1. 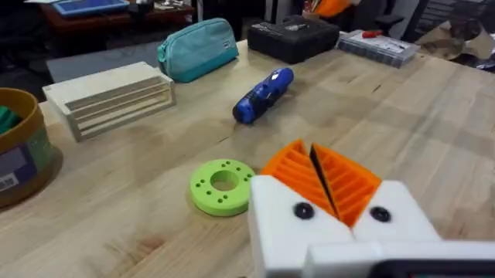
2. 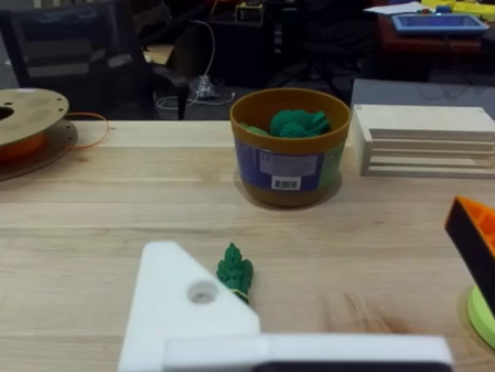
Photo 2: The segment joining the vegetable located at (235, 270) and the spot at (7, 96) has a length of fifty centimetres.
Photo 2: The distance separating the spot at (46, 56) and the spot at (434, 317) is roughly one hundred twenty-eight centimetres.
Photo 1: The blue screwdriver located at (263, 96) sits fifty-two centimetres from the camera.
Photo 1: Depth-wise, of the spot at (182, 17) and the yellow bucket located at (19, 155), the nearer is the yellow bucket located at (19, 155).
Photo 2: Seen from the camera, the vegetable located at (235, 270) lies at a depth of thirty-six centimetres.
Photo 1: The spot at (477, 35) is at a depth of one hundred twenty-eight centimetres.
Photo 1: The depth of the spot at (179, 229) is thirty-three centimetres.
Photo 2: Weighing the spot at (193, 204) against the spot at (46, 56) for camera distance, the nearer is the spot at (193, 204).
